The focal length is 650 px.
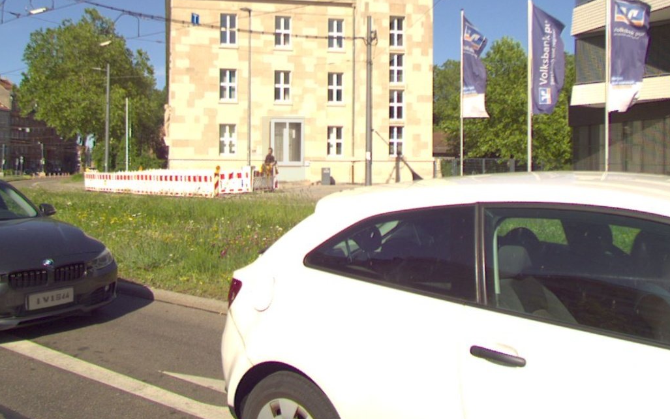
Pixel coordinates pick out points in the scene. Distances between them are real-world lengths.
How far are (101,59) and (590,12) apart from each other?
45034 millimetres

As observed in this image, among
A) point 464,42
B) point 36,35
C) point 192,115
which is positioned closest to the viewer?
point 464,42

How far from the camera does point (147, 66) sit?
216 ft

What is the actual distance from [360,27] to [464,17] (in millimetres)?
17953

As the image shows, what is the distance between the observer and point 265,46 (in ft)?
137

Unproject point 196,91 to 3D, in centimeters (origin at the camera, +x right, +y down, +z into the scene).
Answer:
(-891, -736, 4073)

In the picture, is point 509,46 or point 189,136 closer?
point 189,136

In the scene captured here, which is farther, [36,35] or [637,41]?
[36,35]

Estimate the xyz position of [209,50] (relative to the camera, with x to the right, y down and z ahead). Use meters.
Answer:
(-8.17, -9.94, 40.77)

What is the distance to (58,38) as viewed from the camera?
64.6 meters

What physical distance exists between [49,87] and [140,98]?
444 inches

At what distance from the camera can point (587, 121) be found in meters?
38.4

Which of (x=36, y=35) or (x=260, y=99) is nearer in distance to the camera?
(x=260, y=99)

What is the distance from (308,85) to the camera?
1677 inches

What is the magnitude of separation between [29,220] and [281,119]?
36378 millimetres

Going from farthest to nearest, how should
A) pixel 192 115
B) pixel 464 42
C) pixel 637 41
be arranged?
pixel 192 115 → pixel 464 42 → pixel 637 41

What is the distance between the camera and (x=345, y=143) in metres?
43.5

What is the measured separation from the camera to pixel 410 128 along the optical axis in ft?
141

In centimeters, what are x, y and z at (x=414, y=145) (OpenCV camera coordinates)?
(514, -412, 4313)

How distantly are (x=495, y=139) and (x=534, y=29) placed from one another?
45.3 m

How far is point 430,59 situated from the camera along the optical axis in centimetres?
4308

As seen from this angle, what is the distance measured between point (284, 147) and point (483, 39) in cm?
2005

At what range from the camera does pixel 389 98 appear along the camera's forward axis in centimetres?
4248
